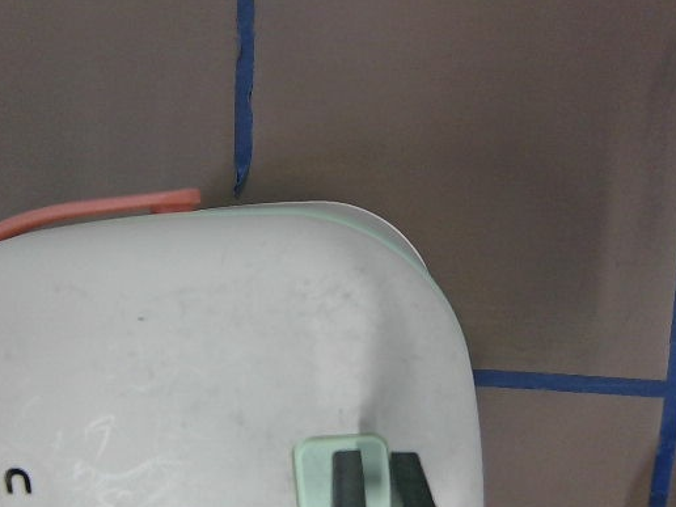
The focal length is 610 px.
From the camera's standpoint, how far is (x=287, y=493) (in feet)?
0.542

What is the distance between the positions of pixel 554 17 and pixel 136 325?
0.875 ft

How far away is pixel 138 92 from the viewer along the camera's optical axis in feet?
1.124

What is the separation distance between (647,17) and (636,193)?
0.089 meters

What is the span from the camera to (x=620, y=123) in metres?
0.322

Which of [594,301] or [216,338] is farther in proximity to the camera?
[594,301]

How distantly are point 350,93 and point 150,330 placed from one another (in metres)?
0.207

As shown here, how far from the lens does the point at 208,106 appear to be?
1.116ft

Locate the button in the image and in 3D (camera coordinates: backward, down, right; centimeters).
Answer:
(324, 459), at (-16.2, 5.5, -0.4)

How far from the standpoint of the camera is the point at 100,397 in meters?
0.167

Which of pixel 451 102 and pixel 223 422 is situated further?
pixel 451 102

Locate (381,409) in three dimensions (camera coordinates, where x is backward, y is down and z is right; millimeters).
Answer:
(-163, 42, 12)

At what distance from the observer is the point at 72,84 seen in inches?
13.60

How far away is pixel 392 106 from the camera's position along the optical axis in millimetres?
332

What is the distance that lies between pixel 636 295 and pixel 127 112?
0.299 m

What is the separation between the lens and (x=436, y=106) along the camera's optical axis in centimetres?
33.0

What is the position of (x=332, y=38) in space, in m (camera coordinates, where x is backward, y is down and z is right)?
(-0.330, -0.115, -0.003)

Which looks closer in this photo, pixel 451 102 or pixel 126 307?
pixel 126 307
